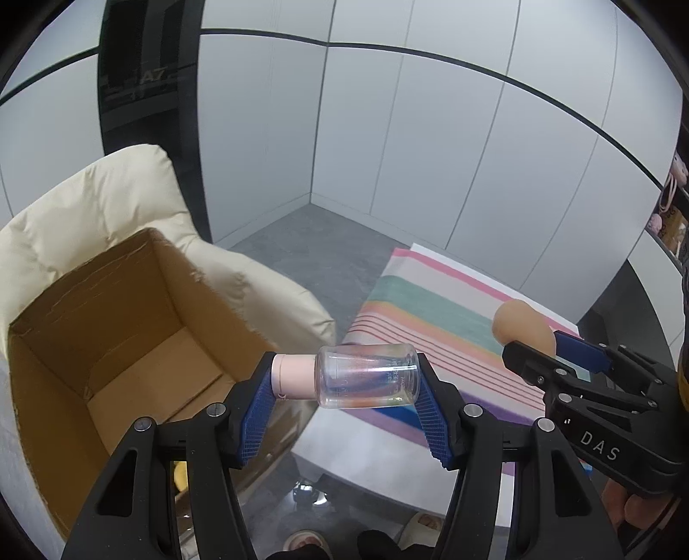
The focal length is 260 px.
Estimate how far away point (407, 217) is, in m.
1.350
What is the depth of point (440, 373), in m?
0.392
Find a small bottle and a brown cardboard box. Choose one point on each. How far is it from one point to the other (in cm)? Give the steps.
Small bottle: pixel (352, 376), depth ≈ 9.7 cm
Brown cardboard box: pixel (130, 337), depth ≈ 32.9 cm
Gap across the image ≈ 35.8 cm
Depth gap = 32.9 - 9.7 = 23.2 cm
Distance = √(gap across the image² + depth gap²) = √(35.8² + 23.2²) = 42.7 cm
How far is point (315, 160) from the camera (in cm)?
144.5
